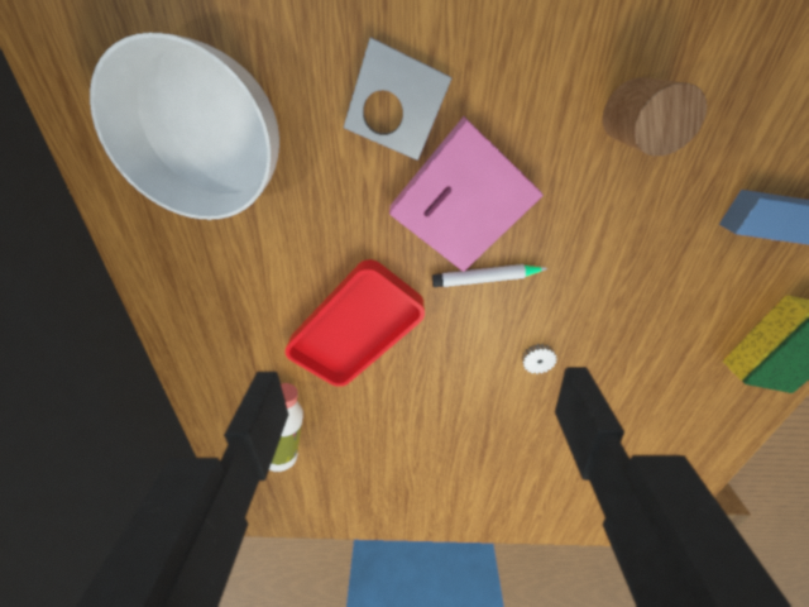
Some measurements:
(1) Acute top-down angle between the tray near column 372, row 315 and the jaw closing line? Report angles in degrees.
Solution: roughly 46°
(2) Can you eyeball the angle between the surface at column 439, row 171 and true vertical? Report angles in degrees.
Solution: roughly 90°
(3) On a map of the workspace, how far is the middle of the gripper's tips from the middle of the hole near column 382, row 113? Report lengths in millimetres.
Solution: roughly 71 mm
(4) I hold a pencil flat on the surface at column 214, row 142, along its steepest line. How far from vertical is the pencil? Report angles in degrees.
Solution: roughly 90°
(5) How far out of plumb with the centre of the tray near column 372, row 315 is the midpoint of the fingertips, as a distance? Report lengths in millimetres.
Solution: roughly 166 mm
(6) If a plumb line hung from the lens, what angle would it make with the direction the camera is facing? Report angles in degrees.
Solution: roughly 34°
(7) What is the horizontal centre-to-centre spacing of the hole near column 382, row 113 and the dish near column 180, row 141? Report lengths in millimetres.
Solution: roughly 148 mm
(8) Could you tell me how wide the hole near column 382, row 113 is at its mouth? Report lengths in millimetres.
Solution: roughly 33 mm
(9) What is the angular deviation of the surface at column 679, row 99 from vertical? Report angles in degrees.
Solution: roughly 90°
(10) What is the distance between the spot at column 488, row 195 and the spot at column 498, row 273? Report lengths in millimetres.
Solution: roughly 86 mm
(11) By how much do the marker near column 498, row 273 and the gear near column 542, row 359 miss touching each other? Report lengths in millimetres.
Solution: roughly 102 mm
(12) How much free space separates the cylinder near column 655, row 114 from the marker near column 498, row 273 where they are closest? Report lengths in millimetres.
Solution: roughly 125 mm
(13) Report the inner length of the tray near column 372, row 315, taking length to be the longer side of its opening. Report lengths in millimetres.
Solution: roughly 151 mm
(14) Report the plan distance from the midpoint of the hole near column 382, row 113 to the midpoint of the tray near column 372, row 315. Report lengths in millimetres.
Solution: roughly 223 mm
